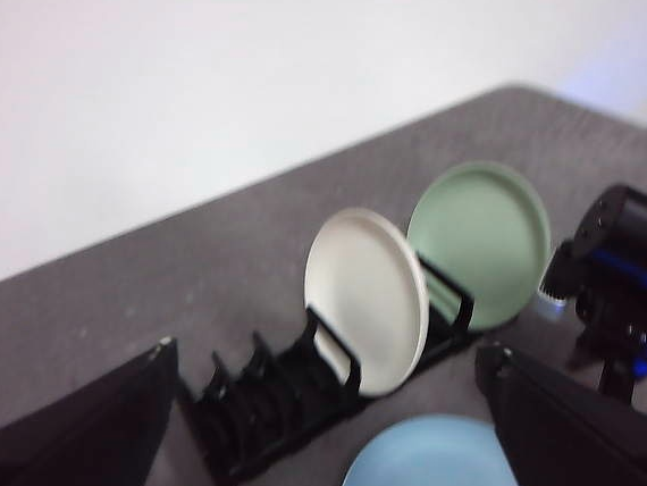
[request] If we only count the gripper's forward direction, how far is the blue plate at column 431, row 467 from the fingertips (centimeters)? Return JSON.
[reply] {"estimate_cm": 28.7}
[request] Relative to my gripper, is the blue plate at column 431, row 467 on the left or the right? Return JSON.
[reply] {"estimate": "right"}
